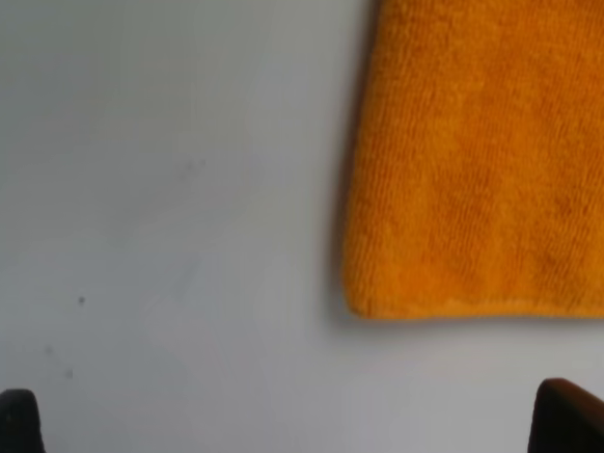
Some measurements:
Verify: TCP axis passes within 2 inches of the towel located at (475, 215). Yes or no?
no
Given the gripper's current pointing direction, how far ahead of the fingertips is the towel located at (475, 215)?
0.088 meters
